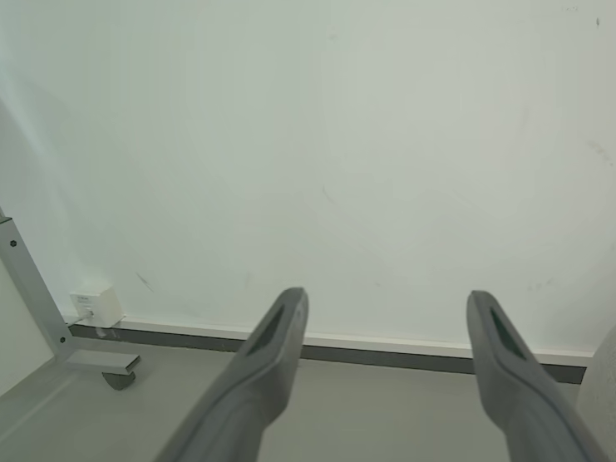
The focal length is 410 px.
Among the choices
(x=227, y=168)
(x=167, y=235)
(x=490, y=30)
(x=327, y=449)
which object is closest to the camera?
(x=490, y=30)

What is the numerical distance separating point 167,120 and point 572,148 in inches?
25.80

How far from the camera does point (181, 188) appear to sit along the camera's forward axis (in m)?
0.82

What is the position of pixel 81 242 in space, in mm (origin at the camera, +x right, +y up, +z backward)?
(-489, -30, -992)

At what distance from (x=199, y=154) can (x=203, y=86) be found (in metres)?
0.12

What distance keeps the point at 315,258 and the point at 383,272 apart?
13.0 cm

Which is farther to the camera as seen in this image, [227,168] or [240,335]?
[240,335]

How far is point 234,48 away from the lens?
0.68 m

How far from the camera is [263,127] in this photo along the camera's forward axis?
707 millimetres

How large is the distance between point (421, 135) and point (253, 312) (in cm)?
50.4

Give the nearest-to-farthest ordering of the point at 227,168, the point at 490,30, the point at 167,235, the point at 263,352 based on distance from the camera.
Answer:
the point at 263,352 < the point at 490,30 < the point at 227,168 < the point at 167,235

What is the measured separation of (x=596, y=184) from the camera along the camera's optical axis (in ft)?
1.70

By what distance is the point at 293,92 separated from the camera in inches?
26.09

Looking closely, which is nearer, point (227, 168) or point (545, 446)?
point (545, 446)

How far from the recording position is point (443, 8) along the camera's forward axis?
0.53 meters

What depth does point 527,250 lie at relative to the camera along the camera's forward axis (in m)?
0.59

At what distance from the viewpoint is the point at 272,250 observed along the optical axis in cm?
79.5

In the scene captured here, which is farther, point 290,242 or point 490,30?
point 290,242

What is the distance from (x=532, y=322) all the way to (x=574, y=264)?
0.13 m

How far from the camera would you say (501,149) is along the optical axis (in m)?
0.56

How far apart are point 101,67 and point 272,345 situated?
2.729 ft

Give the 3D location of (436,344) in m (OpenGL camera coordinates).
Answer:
(0.238, -0.214, -0.725)

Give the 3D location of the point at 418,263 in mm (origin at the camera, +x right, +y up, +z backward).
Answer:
(187, -56, -683)
